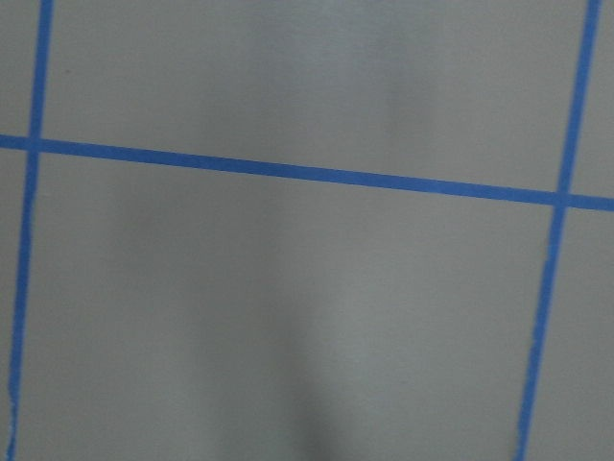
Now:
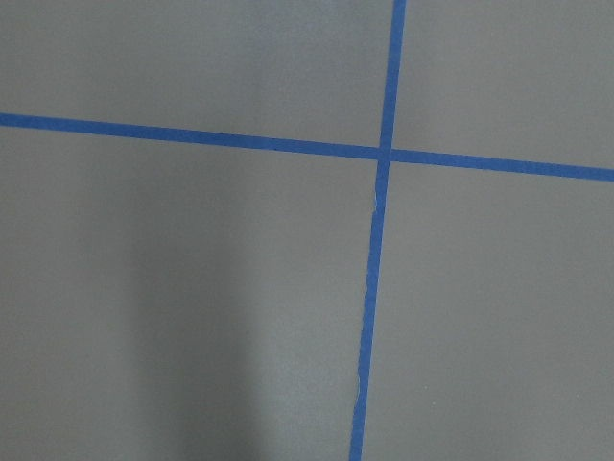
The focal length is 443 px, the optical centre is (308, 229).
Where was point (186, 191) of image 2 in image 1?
[350, 234]
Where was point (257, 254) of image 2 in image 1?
[421, 301]
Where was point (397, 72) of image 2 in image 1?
[580, 112]
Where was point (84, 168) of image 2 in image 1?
[247, 207]
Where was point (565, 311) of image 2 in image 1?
out of view
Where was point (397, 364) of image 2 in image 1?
[562, 420]
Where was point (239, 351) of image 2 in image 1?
[397, 399]
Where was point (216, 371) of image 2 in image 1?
[372, 419]
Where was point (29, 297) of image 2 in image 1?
[187, 336]
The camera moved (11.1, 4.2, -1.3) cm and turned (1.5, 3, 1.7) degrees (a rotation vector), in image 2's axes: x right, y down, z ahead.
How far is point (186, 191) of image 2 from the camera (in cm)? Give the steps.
Same point in image 1: (350, 234)
Lens distortion: small
With the camera's turn undone = (350, 234) rotated by (-1.5, -3, -1.7) degrees = (327, 245)
Disparity in x = 327 - 186 = 141 px
Pixels from centre = 327 - 308 = 19 px
Depth = (focal length * move right - pixels from centre * move ahead) / disparity = (443 * 11.1 - 19 * (-1.3)) / 141 = (4917.3 - (-24.7)) / 141 = 4942 / 141 = 35.0 cm
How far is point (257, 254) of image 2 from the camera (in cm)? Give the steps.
Same point in image 1: (421, 301)
Lens distortion: small
With the camera's turn undone = (421, 301) rotated by (-1.5, -3, -1.7) degrees = (399, 309)
Disparity in x = 399 - 257 = 142 px
Pixels from centre = 399 - 308 = 91 px
Depth = (focal length * move right - pixels from centre * move ahead) / disparity = (443 * 11.1 - 91 * (-1.3)) / 142 = (4917.3 - (-118.3)) / 142 = 5035.6 / 142 = 35.5 cm
